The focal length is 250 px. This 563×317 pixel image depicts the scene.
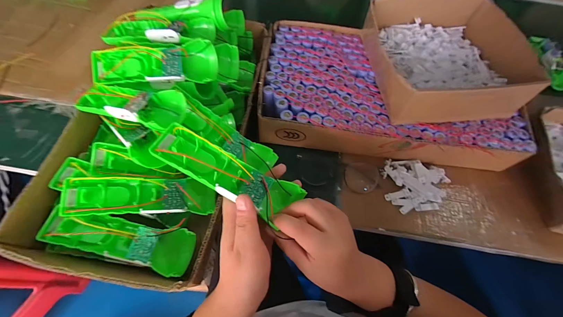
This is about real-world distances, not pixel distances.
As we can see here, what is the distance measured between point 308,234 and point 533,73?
15.31 inches

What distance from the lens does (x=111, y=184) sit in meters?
0.30

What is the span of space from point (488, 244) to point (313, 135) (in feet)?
0.97

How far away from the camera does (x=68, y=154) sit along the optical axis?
0.32 metres

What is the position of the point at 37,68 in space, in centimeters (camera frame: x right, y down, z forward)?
(-44.5, -16.4, 46.1)

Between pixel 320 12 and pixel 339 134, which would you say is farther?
pixel 320 12

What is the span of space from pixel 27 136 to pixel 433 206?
2.125 ft

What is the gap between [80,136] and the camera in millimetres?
338

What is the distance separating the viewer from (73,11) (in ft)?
1.79

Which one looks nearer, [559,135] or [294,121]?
[294,121]

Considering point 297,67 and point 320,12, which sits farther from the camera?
point 320,12

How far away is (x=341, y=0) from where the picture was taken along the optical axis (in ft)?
2.78

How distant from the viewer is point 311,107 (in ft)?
1.22

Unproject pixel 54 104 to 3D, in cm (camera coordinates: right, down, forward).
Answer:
(-38.6, -9.1, 43.0)

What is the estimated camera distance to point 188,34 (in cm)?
37.2

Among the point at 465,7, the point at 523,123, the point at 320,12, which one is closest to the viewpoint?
the point at 523,123

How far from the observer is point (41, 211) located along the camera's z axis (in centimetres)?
29.5

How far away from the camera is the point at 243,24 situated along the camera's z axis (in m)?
0.43

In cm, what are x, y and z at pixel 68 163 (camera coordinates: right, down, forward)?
(-26.8, 0.6, 31.6)

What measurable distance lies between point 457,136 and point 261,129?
28.7 centimetres

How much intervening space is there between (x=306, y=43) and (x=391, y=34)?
5.53 inches

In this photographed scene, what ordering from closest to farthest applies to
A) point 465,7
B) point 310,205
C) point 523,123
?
point 310,205 → point 523,123 → point 465,7

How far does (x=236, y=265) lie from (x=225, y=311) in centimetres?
4.8
